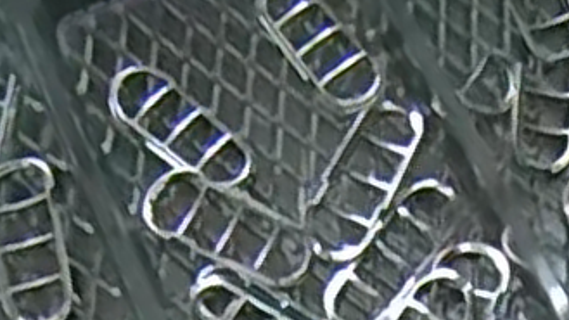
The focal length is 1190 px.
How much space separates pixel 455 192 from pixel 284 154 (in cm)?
5.4

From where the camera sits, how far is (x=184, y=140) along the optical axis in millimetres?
372

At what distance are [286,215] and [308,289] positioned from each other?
0.078 ft

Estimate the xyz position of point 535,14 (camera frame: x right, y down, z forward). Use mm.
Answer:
(82, -47, 383)

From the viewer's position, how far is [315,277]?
35.7cm

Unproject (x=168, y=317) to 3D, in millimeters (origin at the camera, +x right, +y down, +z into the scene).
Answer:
(-34, 46, 350)

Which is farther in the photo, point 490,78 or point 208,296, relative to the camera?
point 490,78

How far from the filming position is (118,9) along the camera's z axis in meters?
0.388

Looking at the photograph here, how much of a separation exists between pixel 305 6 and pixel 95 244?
0.101 metres

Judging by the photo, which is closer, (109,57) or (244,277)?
(244,277)

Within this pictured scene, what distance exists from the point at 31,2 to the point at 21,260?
0.259 feet

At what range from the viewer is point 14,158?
1.197 feet

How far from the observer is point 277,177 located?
0.367m

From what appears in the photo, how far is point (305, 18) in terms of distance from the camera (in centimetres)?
38.5

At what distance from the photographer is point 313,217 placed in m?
0.359

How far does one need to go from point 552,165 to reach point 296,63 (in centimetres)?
8.6

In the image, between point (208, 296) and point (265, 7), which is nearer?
point (208, 296)

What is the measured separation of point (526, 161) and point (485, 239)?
1.14 inches

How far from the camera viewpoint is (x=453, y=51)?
380mm

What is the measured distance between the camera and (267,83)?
1.244 ft

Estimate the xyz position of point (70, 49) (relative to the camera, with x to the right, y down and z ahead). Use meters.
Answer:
(-0.068, -0.035, 0.384)
